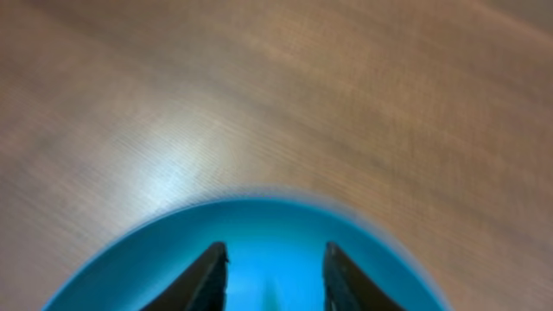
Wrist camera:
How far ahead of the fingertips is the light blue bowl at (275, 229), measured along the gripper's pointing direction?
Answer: 64 mm
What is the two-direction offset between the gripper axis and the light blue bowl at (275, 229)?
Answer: left 1 mm and down 43 mm
